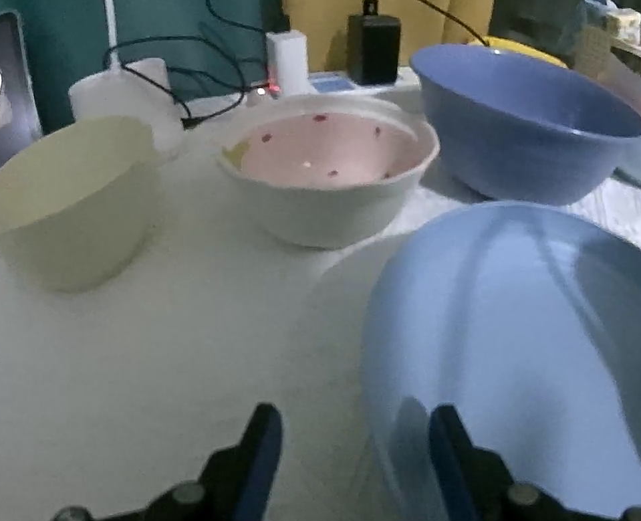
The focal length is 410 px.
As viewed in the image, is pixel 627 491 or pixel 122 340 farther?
pixel 122 340

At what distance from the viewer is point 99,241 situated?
7.48 inches

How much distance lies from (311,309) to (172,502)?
0.443 ft

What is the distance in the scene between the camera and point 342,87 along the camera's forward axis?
14.17 inches

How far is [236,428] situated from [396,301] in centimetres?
8.2

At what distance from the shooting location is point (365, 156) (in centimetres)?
26.4

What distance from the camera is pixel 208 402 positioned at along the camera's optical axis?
16.2cm

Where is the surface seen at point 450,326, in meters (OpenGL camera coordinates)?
(0.052, -0.026, -0.157)

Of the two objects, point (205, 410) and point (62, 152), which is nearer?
point (205, 410)

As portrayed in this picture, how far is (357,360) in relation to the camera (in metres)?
0.177

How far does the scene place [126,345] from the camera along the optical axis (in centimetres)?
18.4

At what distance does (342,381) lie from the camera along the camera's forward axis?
16.9cm

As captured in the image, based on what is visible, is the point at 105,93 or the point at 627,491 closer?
the point at 627,491

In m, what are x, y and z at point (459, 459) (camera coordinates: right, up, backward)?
(0.032, -0.046, -0.083)

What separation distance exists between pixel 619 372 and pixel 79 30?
482mm

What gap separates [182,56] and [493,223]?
1.123 feet

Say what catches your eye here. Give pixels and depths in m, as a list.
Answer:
- cream bowl (67, 211): 0.162 m
- light blue plate (555, 364): 0.150 m

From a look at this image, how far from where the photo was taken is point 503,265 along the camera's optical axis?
176 millimetres
